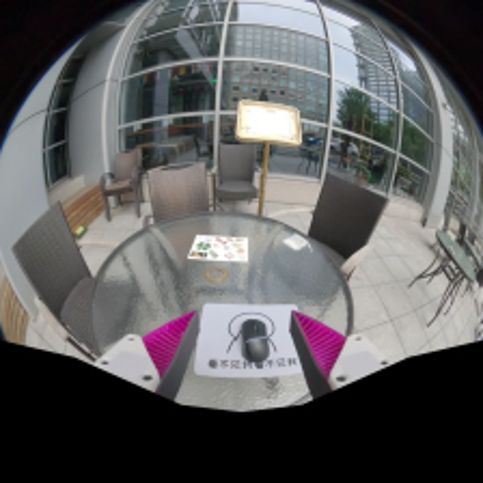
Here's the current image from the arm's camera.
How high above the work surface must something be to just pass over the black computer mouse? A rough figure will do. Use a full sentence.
Measured up from the work surface, the highest point of the black computer mouse is at 4cm.

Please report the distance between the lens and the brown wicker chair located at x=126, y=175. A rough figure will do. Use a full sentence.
From the viewpoint of this photo, the brown wicker chair located at x=126, y=175 is 252cm away.

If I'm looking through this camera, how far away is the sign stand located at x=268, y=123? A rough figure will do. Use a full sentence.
The sign stand located at x=268, y=123 is at a depth of 105cm.

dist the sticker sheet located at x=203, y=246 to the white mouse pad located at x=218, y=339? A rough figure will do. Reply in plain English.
Straight-line distance, the sticker sheet located at x=203, y=246 to the white mouse pad located at x=218, y=339: 39cm.

